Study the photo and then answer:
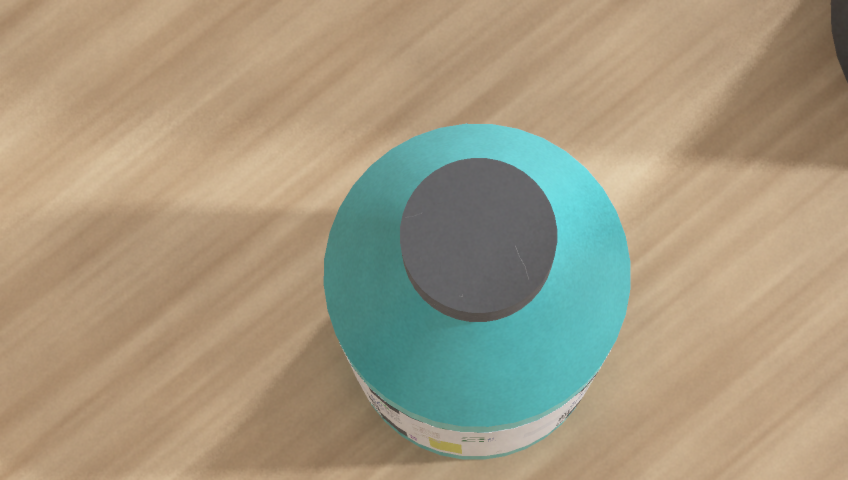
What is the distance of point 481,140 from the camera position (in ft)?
1.363

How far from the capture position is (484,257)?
1.226 ft

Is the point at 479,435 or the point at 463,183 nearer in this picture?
the point at 463,183

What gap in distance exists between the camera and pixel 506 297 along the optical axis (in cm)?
37.2

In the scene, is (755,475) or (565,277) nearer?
(565,277)

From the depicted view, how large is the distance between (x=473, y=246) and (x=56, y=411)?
0.611 feet

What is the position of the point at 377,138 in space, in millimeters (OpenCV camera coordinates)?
(-13, -27, 532)

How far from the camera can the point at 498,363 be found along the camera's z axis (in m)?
0.399

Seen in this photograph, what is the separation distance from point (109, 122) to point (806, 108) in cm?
18.8

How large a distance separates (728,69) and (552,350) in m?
0.158

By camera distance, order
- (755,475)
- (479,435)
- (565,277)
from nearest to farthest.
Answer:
(565,277) < (479,435) < (755,475)

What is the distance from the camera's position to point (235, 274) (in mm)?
526

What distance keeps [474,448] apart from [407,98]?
0.352 ft

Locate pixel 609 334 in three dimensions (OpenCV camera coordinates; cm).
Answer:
(3.9, 2.0, 41.4)

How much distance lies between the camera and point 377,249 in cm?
40.2

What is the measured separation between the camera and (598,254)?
0.408 meters

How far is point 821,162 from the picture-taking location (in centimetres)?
52.8
